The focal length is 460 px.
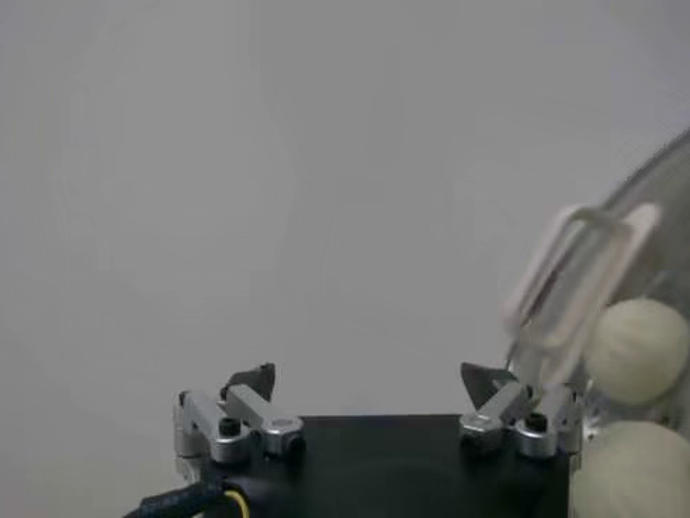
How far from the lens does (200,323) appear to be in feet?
1.999

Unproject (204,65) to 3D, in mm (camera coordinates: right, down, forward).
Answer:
(-194, -266, 636)

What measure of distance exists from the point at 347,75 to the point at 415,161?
149 mm

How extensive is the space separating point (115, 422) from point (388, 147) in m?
0.516

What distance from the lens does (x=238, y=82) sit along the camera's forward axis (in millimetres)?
632

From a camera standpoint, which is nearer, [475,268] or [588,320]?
[588,320]

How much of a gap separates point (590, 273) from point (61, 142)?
0.676 m

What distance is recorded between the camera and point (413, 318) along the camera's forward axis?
0.603 m

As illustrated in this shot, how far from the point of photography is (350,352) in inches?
23.69

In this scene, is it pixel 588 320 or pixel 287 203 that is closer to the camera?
pixel 588 320

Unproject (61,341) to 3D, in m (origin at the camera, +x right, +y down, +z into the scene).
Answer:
(-0.385, 0.111, 0.620)

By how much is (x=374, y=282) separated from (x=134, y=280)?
12.72 inches

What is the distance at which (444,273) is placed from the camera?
1.986 feet

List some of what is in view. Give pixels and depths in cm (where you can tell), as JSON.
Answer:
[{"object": "cream-white oblong handle", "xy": [578, 275], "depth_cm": 36.5}, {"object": "cover", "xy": [678, 162]}]

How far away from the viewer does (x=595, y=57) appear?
0.631 meters

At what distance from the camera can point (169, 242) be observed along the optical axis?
621 mm

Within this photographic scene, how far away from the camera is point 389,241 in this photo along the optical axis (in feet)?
1.998

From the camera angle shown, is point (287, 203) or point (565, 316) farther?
point (287, 203)
